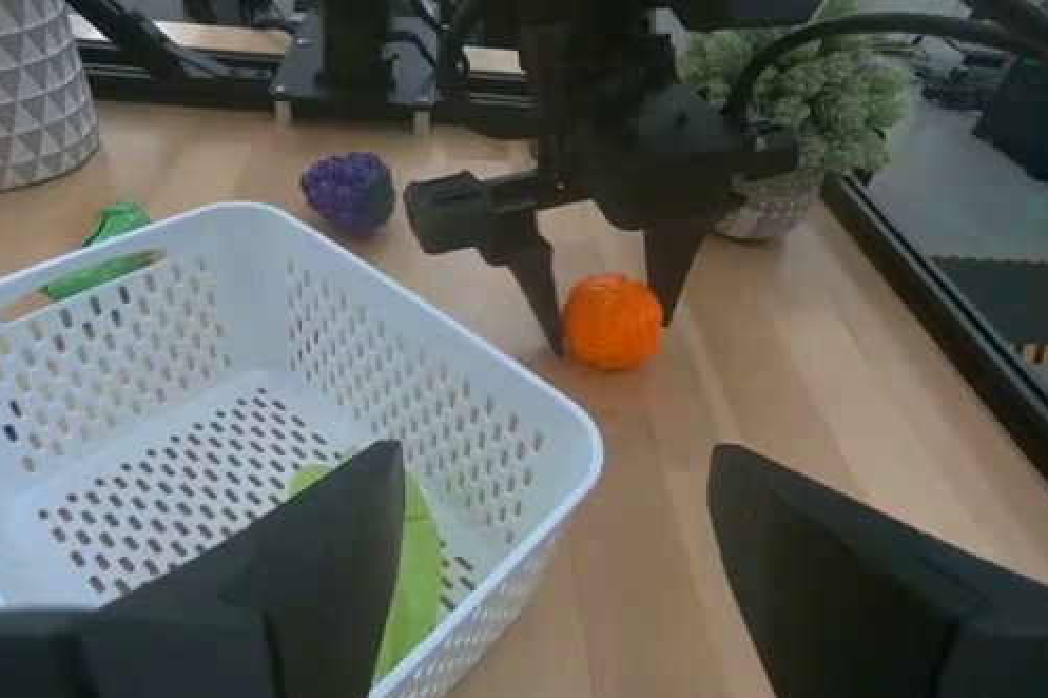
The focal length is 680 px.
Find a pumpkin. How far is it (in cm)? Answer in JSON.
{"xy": [614, 323], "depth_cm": 34.2}
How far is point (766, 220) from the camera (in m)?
0.446
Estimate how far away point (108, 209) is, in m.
0.374
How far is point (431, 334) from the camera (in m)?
0.248
